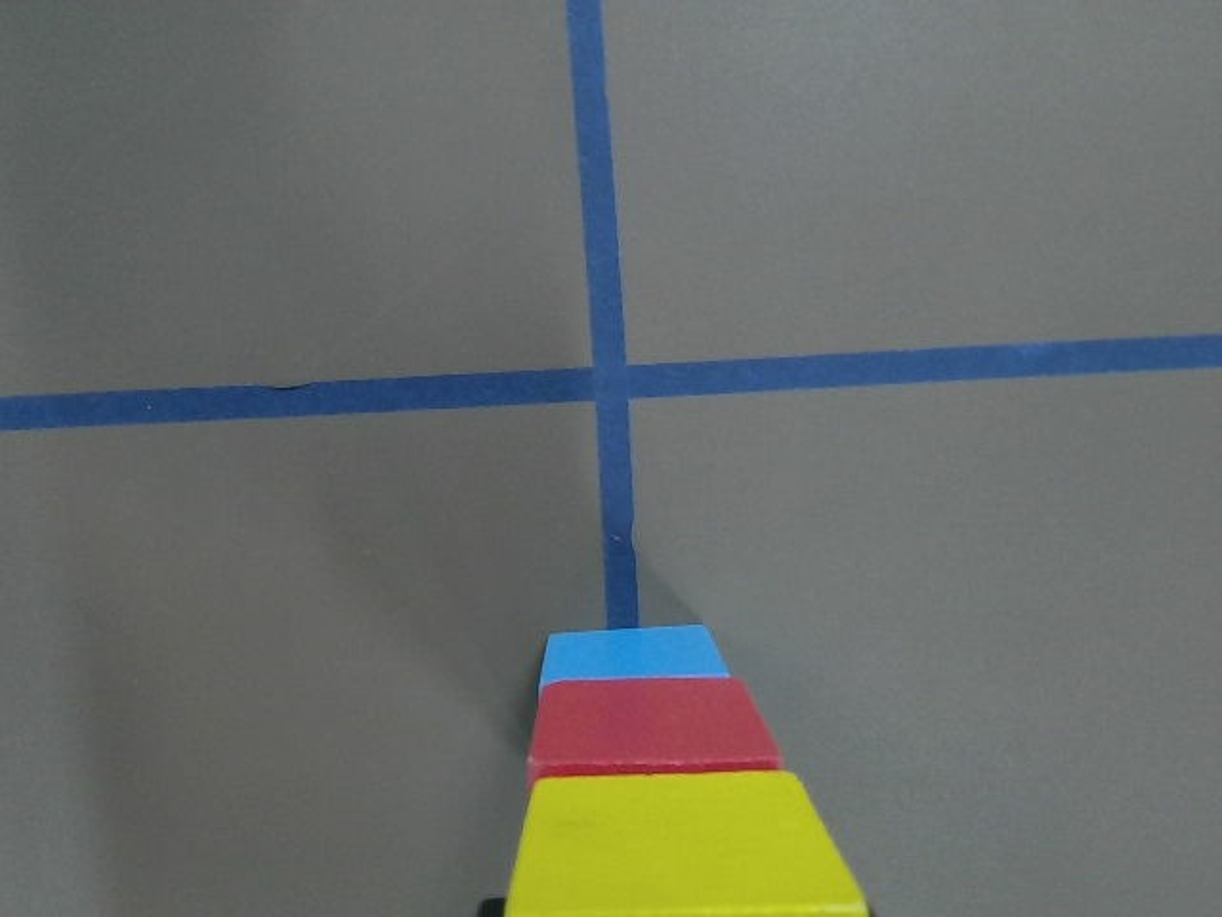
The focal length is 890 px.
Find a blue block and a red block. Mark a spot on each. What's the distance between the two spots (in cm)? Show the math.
Blue block: pixel (634, 656), depth ≈ 24.1 cm
Red block: pixel (653, 726), depth ≈ 19.3 cm
Gap across the image ≈ 0.6 cm
Depth gap = 24.1 - 19.3 = 4.8 cm
Distance = √(gap across the image² + depth gap²) = √(0.6² + 4.8²) = 4.8 cm
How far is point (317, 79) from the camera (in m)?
0.257
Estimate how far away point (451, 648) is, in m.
0.271
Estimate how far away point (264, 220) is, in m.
0.260
